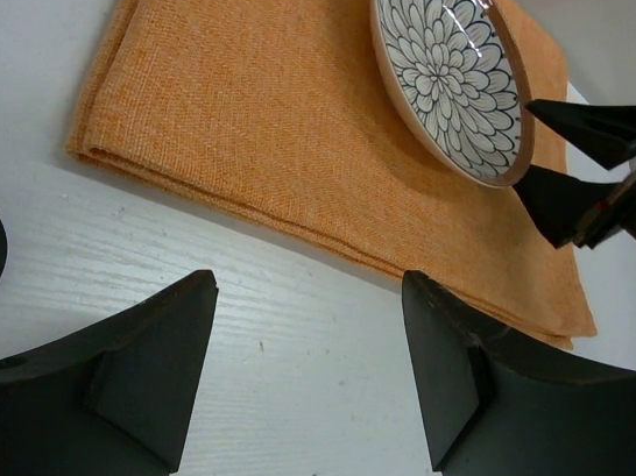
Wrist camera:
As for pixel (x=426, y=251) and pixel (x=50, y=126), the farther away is pixel (x=426, y=251).
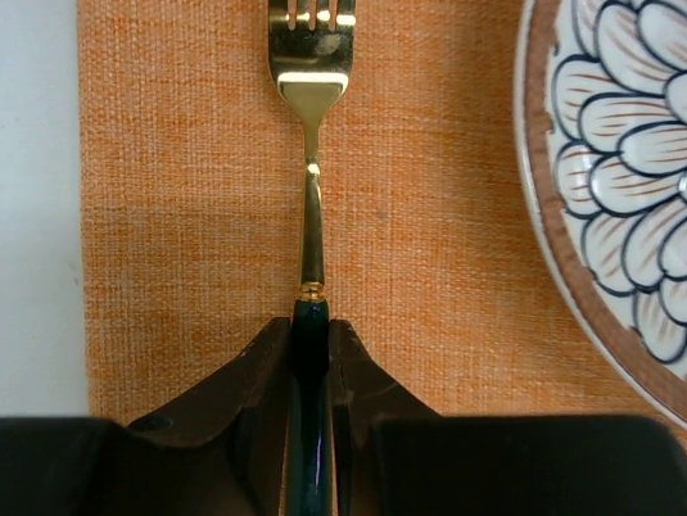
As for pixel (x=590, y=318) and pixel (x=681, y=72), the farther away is pixel (x=681, y=72).
